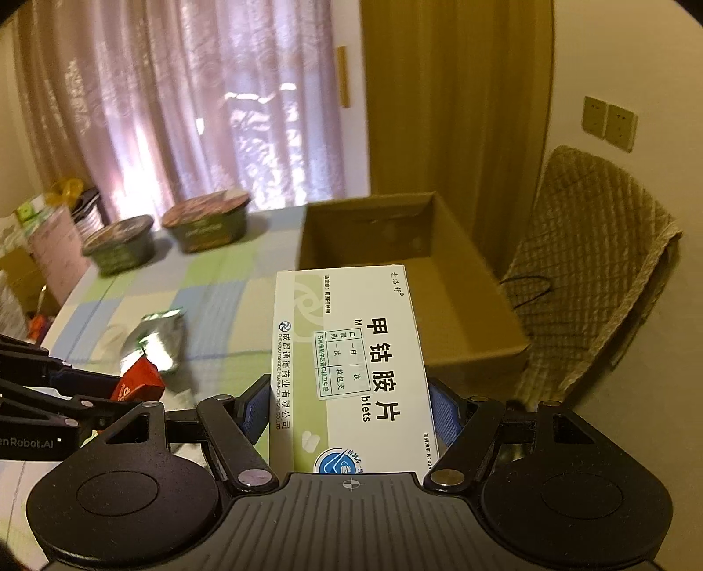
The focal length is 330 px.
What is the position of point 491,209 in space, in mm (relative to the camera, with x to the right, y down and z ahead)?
(398, -270, 855)

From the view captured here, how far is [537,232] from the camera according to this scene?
745 millimetres

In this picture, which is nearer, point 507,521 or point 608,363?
point 507,521

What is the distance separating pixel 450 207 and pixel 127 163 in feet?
5.117

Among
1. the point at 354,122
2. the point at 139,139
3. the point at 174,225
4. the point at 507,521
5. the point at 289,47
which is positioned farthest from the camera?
the point at 139,139

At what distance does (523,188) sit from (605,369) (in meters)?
0.547

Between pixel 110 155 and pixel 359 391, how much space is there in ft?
6.135

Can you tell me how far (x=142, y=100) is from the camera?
109.1cm

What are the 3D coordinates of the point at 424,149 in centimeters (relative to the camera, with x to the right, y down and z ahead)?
(17.6, -37.5, 72.1)

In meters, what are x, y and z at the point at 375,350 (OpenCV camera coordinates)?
(0.009, 0.019, 0.135)

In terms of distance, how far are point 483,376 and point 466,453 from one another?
0.765ft

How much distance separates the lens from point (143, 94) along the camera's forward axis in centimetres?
107.3

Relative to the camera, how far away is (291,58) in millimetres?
1149

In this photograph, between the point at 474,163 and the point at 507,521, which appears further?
the point at 474,163

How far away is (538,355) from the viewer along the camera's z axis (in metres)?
0.765

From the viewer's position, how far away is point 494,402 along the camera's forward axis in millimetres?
91

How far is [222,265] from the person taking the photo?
0.615m

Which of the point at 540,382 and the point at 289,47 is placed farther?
the point at 289,47

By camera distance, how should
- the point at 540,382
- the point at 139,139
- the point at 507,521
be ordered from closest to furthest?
the point at 507,521 → the point at 540,382 → the point at 139,139

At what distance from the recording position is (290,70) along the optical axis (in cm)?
118.6

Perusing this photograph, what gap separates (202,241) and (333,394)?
24.89 inches

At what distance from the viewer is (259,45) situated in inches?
42.54

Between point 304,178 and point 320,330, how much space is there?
1584mm
